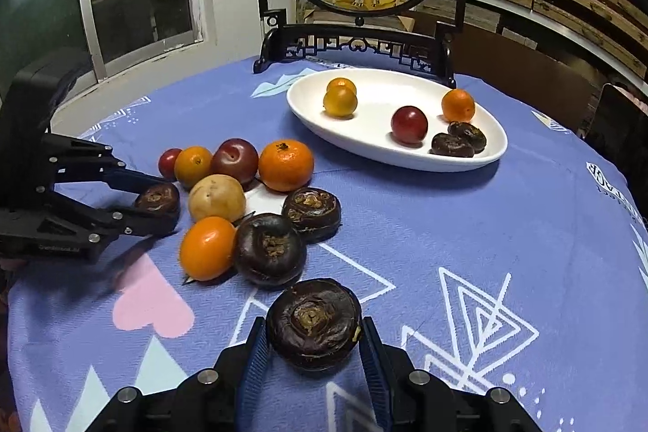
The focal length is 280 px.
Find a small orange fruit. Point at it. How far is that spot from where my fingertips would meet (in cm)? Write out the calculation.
Where the fingertips would meet: pixel (317, 330), depth ≈ 12.9 cm
Small orange fruit: pixel (286, 161), depth ≈ 19.5 cm
Forward = object depth - fingertip depth = 19.5 - 12.9 = 6.6 cm
Right of the fingertips ≈ -2.2 cm
Down from the fingertips ≈ -10.4 cm
Straight-line distance = √(forward² + right² + down²) = √(6.6² + (-2.2)² + (-10.4)²) = 12.5 cm
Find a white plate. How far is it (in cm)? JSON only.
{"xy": [404, 87], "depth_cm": 34.0}
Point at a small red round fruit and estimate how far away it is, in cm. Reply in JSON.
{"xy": [409, 124], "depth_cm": 23.0}
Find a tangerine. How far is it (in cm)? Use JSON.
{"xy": [457, 104], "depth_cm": 26.9}
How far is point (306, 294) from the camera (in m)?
0.117
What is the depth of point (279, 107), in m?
0.325
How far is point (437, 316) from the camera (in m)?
0.150
